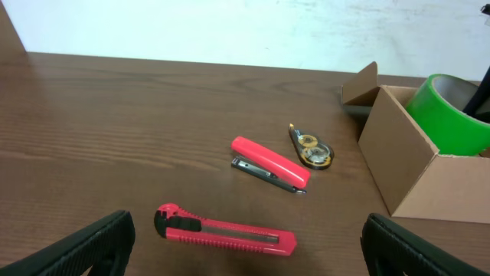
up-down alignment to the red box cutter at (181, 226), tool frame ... 11.4 centimeters down
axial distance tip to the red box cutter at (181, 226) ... 11.2 centimeters
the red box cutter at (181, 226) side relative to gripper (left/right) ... left
